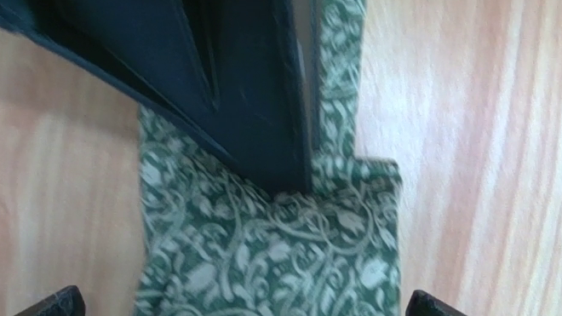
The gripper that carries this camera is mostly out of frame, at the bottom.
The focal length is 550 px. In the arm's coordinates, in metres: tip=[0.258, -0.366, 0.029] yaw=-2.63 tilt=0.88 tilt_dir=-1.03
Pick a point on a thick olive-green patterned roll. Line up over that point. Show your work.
Thick olive-green patterned roll: at (267, 293)
Going straight down, the gripper lands at: (244, 306)
Error right in the image ≈ 0.006 m
Error up in the image ≈ 0.003 m
Image right, in the arm's axes = (cos(yaw), sin(yaw)) = (cos(-2.63), sin(-2.63)) = (-0.872, -0.490)
Image up, in the arm's axes = (-sin(yaw), cos(yaw)) = (0.490, -0.872)
Move = error right × image right + error up × image up = 0.006 × (-0.872, -0.490) + 0.003 × (0.490, -0.872) = (-0.004, -0.006) m
Goal = tip + move = (0.258, -0.366) + (-0.004, -0.006) = (0.254, -0.372) m
Length of the move = √((-0.004)² + (-0.006)²) = 0.007 m
Lined up before the move (within 0.02 m)? 0.007 < 0.02, so yes
